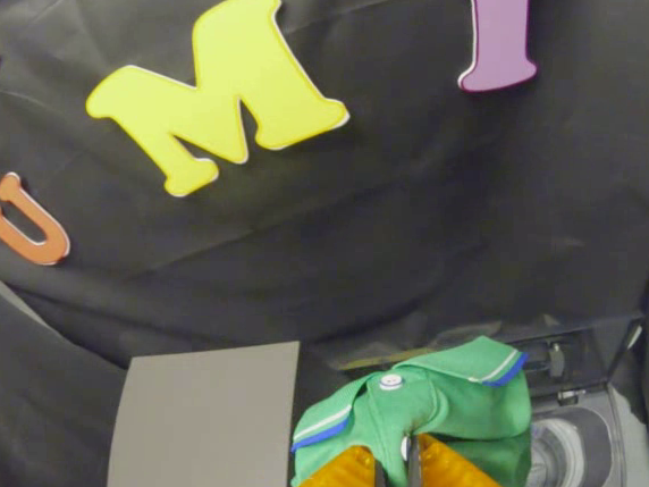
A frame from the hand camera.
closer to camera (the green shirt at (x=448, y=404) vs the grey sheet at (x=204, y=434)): the green shirt
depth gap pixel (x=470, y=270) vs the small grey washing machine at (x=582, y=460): 50 centimetres
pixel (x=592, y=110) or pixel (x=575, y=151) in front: pixel (x=592, y=110)
